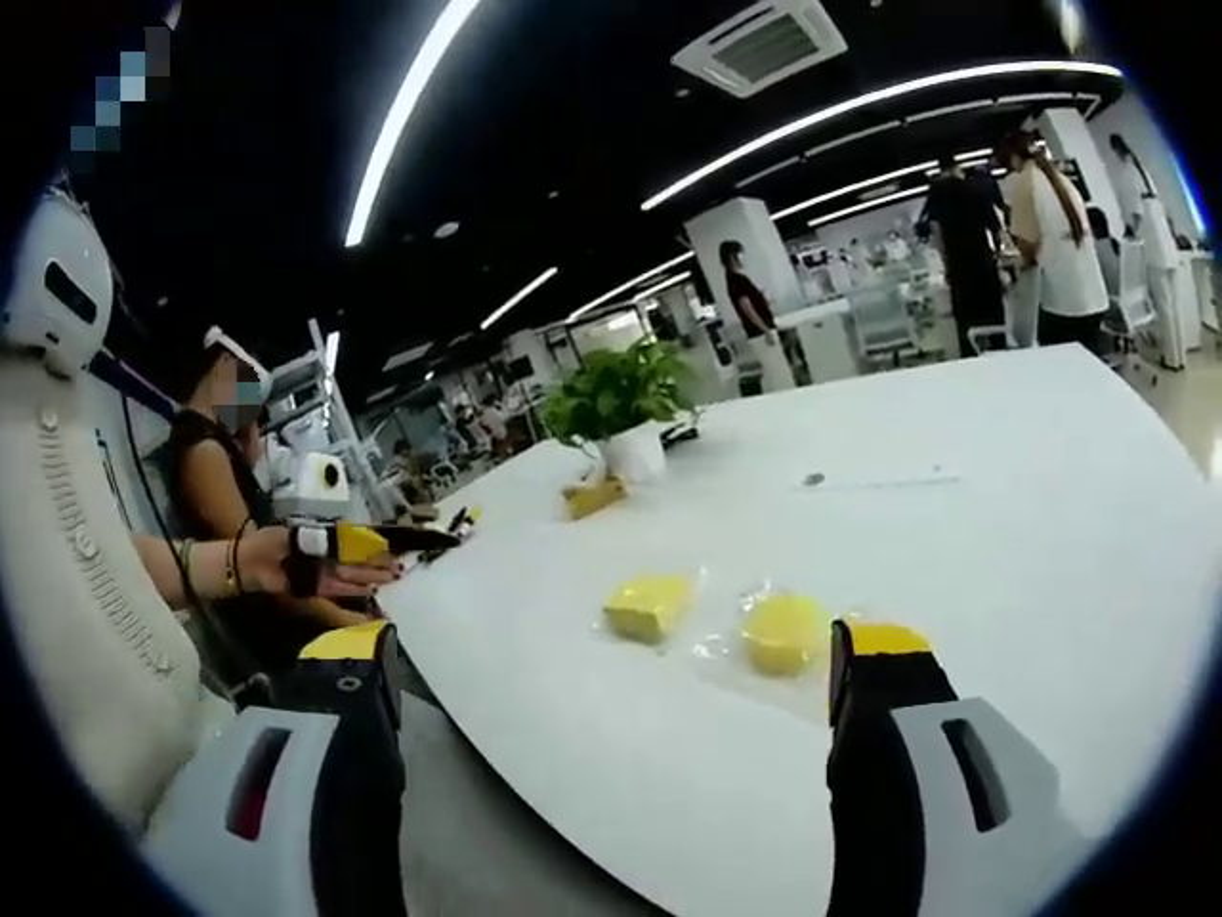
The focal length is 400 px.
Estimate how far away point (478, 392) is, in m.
6.025
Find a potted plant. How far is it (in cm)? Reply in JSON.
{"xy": [608, 405], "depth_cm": 82.3}
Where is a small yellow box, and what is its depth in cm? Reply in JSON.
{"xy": [642, 612], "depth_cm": 42.7}
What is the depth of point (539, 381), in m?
6.202
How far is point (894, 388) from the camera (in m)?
0.801
